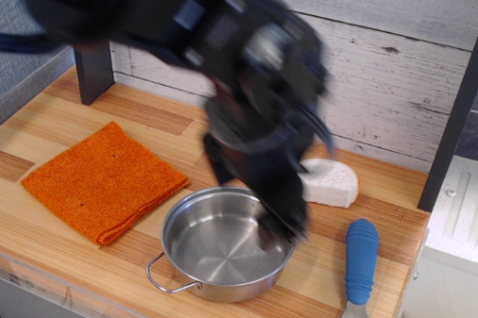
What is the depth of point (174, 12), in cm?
18.0
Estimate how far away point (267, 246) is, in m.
0.35
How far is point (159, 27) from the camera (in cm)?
18.1
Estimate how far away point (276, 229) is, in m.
0.32
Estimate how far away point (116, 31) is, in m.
0.15
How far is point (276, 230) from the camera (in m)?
0.32
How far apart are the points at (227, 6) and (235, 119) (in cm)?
8.7
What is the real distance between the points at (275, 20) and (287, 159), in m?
0.12
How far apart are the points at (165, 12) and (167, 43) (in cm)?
1.7
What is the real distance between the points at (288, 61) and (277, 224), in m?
0.11
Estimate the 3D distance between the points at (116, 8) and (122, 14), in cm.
0.2
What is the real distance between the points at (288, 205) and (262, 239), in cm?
4.5
